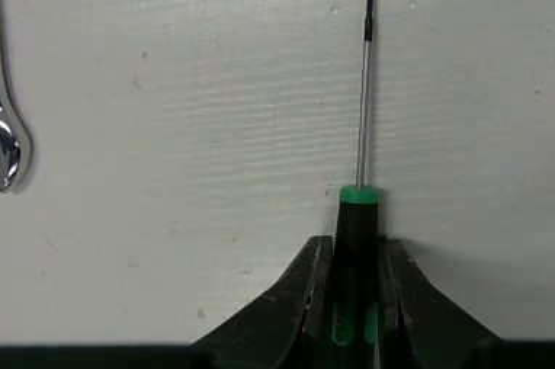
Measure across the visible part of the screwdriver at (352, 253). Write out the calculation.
Physical size ≈ 1.0 cm
Opposite edges: (334, 253), (374, 254)
Size in the image = √((374 − 334)² + (254 − 253)²) = 40 px
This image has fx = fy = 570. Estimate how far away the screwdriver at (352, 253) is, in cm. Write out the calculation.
Distance = focal length × physical size ÷ size in the image = 570 × 1.0 ÷ 40 = 14.2 cm
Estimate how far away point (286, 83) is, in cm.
14.8
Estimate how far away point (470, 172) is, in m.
0.14
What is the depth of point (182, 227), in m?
0.16
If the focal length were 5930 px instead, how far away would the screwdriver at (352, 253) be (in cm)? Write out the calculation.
Distance = focal length × physical size ÷ size in the image = 5930 × 1.0 ÷ 40 = 148.2 cm
